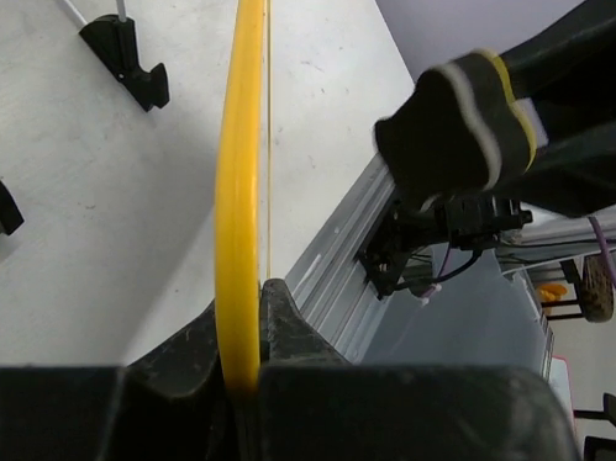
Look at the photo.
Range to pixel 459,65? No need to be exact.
14 centimetres
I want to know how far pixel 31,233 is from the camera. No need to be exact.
28 centimetres
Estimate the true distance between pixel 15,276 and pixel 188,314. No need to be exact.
13 centimetres
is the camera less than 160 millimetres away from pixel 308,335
yes
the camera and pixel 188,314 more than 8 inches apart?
yes
